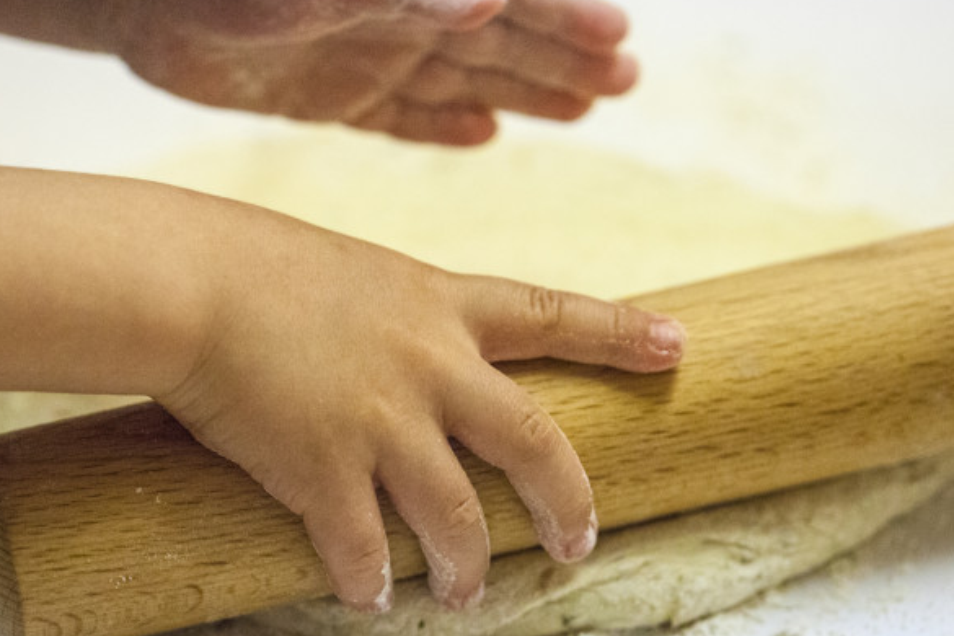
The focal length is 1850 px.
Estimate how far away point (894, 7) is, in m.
0.516
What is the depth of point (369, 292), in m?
0.322
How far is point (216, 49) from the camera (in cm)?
40.2
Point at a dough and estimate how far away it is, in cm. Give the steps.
Pixel: (573, 251)
Edges: (157, 178), (899, 512)
Apparent span = √((899 − 157)² + (512 − 178)²) = 814 px
True span ≈ 19.5 cm
Distance from the camera = focal length × true span ÷ apparent span = 1850 × 19.5 ÷ 814 = 44.3 cm
